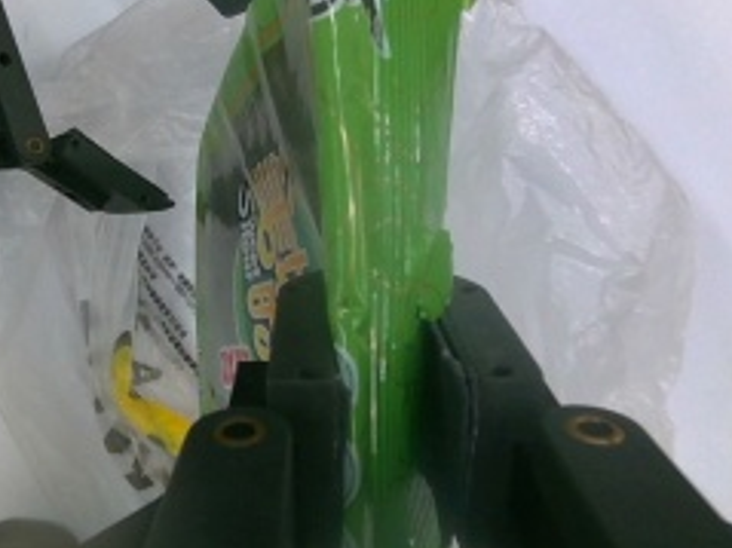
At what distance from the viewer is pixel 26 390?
0.273 m

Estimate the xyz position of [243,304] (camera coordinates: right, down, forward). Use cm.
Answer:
(-2.9, 0.7, 15.4)

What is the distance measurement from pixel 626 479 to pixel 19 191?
299 mm

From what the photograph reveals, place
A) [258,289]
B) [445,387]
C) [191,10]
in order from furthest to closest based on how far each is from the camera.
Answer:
[191,10], [258,289], [445,387]

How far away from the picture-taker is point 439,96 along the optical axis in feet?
0.301

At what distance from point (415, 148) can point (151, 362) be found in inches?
9.05

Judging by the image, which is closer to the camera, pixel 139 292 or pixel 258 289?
pixel 258 289

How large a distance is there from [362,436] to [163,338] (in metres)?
0.225

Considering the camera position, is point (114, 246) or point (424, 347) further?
point (114, 246)

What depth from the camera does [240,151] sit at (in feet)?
0.476

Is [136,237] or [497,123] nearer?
[497,123]

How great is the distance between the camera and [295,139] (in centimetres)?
9.5

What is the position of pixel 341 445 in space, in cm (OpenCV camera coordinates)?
(-0.3, 2.0, 7.7)

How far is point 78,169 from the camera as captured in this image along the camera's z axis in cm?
19.0

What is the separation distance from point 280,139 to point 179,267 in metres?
0.208

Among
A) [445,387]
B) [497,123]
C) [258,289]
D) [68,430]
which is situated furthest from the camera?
[68,430]

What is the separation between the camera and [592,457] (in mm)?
67

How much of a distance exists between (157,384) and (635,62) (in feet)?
0.892

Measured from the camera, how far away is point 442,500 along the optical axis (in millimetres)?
85

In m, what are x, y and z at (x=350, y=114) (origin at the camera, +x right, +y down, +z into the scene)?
(-0.002, -0.020, 0.085)

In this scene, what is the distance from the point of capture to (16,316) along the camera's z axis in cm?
28.2

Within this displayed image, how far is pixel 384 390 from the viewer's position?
0.087m

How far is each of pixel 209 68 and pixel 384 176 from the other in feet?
0.837
